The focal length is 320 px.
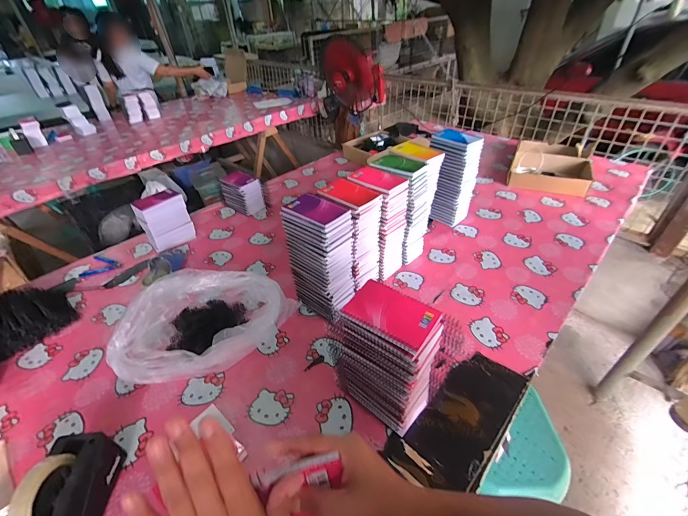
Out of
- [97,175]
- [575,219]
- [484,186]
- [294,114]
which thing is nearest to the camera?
[575,219]

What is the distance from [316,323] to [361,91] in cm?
197.4

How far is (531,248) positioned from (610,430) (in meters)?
1.13

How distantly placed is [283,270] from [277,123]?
76.55 inches

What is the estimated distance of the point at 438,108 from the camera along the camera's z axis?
2070 mm

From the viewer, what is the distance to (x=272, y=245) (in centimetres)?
109.4

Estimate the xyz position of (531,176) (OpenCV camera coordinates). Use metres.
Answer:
(0.795, -0.347, 1.346)

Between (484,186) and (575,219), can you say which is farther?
(484,186)

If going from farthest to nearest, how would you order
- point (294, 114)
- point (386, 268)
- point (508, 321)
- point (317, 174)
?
point (294, 114)
point (317, 174)
point (386, 268)
point (508, 321)

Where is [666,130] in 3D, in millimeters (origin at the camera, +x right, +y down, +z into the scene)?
(1587, -626, 1562)

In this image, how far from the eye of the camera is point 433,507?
0.970 ft

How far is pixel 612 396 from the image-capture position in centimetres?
164.4

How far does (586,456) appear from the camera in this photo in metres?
1.39

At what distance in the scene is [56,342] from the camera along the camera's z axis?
2.702 ft

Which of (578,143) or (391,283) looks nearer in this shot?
(391,283)

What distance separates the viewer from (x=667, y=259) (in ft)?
5.53

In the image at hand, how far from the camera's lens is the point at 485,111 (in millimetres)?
1856

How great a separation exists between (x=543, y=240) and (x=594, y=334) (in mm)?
1339

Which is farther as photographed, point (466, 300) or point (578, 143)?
point (578, 143)

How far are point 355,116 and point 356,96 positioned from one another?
15.4cm

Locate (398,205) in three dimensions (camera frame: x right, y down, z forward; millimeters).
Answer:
(138, -132, 804)

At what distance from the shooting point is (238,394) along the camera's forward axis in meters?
0.68

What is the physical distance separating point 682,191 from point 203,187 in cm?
290.7
